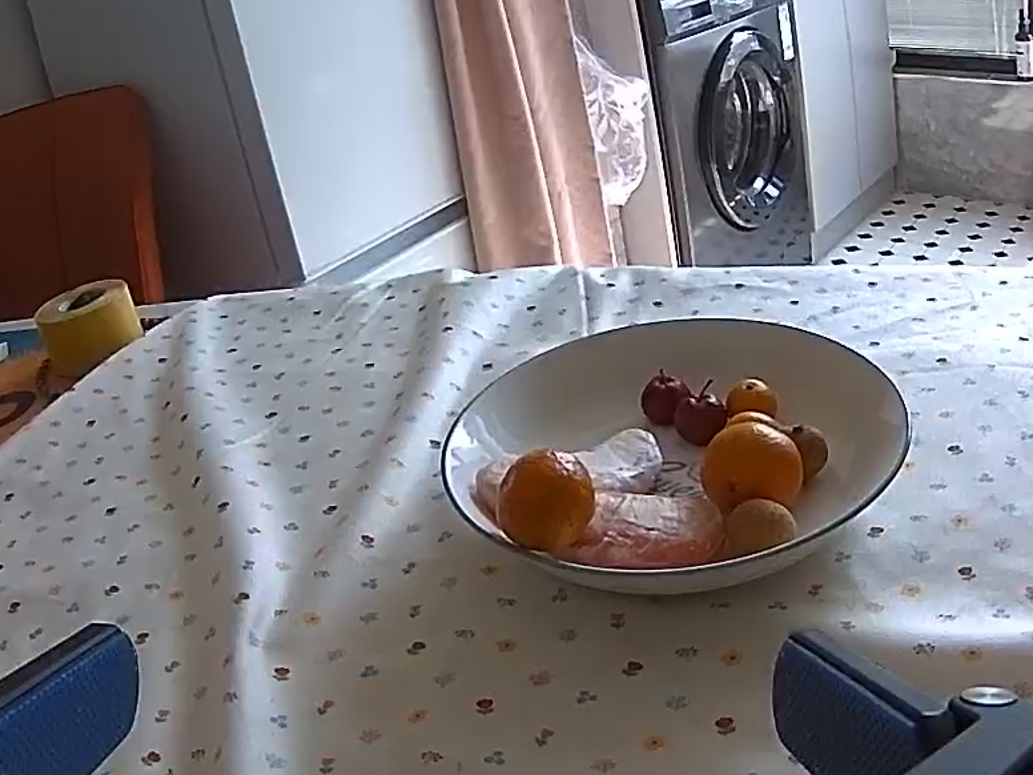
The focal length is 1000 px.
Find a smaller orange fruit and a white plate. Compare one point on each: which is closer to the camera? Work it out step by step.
Smaller orange fruit: pixel (543, 505), depth ≈ 36.5 cm
White plate: pixel (581, 390), depth ≈ 49.9 cm
Comparison: 36.5 < 49.9
Answer: smaller orange fruit
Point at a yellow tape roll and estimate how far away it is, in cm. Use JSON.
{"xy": [85, 325], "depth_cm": 72.3}
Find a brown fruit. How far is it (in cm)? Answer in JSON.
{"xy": [758, 523], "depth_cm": 36.7}
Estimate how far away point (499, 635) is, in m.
0.385
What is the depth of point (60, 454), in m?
0.603
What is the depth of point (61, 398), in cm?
65.4
